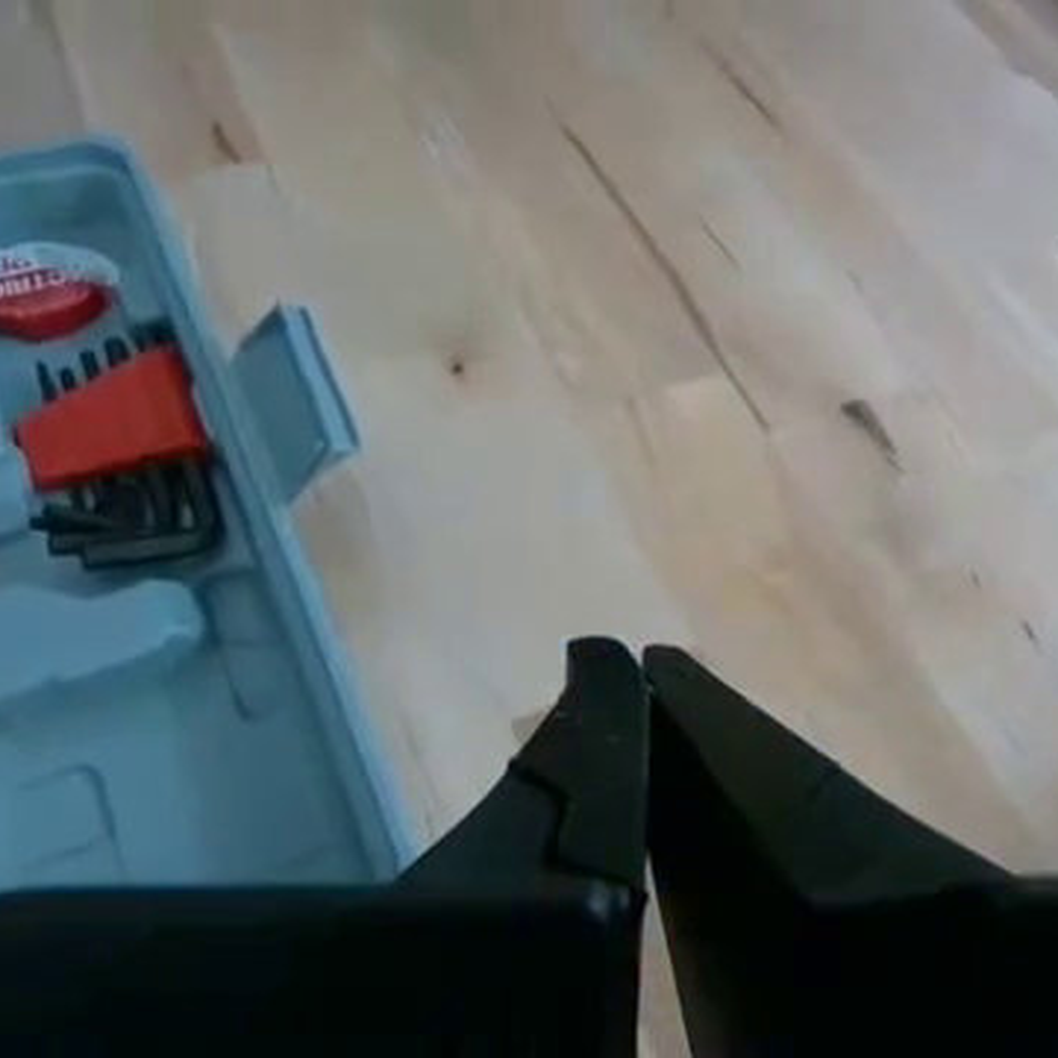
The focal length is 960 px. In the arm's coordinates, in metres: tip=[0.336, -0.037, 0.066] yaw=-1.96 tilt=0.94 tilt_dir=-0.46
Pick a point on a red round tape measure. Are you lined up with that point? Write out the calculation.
Red round tape measure: pixel (39, 283)
Spot straight below the gripper: (575, 868)
Gap right in the image: about -0.126 m
Gap up in the image: about 0.125 m
Image right, in the arm's axes = (cos(yaw), sin(yaw)) = (cos(-1.96), sin(-1.96)) = (-0.379, -0.925)
Image up, in the arm's axes = (-sin(yaw), cos(yaw)) = (0.925, -0.379)
Move = gap right * image right + gap up * image up = -0.126 * (-0.379, -0.925) + 0.125 * (0.925, -0.379) = (0.163, 0.069) m
New position = tip + move = (0.336, -0.037) + (0.163, 0.069) = (0.499, 0.032) m
Distance to move = sqrt(0.163^2 + 0.069^2) = 0.177 m
Lined up (within 0.02 m)? 0.177 >= 0.02, so no
